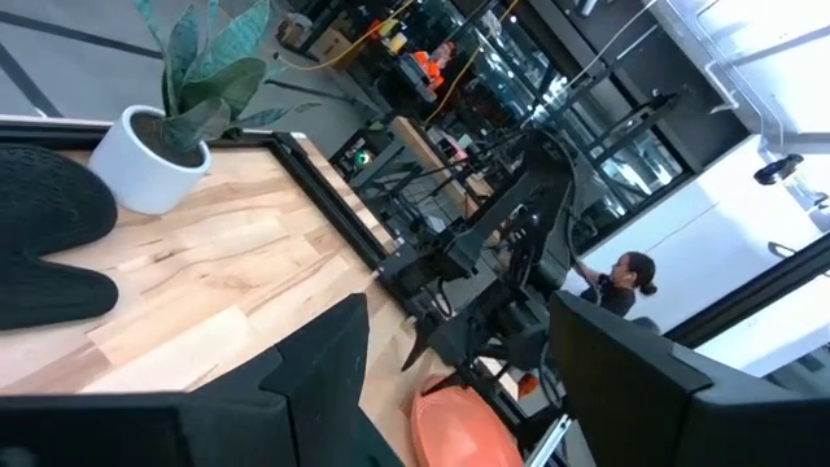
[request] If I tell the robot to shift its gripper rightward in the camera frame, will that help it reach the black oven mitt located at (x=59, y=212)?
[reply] no
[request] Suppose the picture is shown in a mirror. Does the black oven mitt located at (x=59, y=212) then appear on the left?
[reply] no
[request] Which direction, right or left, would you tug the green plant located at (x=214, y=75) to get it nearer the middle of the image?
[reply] right
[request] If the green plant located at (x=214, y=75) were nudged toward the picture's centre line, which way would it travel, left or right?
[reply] right
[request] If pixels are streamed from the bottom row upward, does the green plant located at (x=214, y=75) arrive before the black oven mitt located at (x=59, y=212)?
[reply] no
